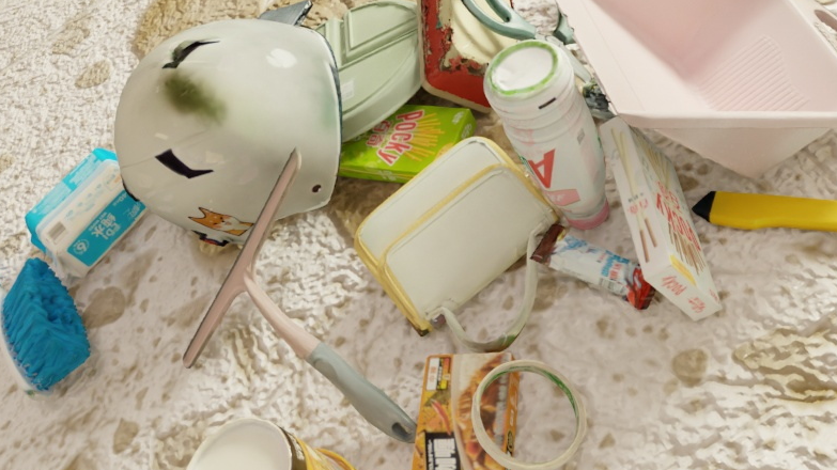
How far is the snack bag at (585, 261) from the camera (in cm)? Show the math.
Endpoints: (540, 239), (653, 296)
Actual span ≈ 10.4 cm
Apparent span = √((653 − 540)² + (296 − 239)²) = 127 px
Focal length ≈ 980 px
Depth = focal length × actual span ÷ apparent span = 980 × 10.4 ÷ 127 = 80.3 cm
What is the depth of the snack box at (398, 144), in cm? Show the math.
Endpoints: (349, 177), (463, 107)
Actual span ≈ 13.6 cm
Apparent span = √((463 − 349)² + (177 − 107)²) = 134 px
Depth = focal length × actual span ÷ apparent span = 980 × 13.6 ÷ 134 = 99.5 cm
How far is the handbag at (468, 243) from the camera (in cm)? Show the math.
Endpoints: (397, 189), (517, 337)
Actual span ≈ 16.6 cm
Apparent span = √((517 − 397)² + (337 − 189)²) = 191 px
Depth = focal length × actual span ÷ apparent span = 980 × 16.6 ÷ 191 = 85.2 cm
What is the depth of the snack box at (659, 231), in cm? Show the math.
Endpoints: (624, 121), (691, 318)
Actual span ≈ 16.7 cm
Apparent span = √((691 − 624)² + (318 − 121)²) = 208 px
Depth = focal length × actual span ÷ apparent span = 980 × 16.7 ÷ 208 = 78.7 cm
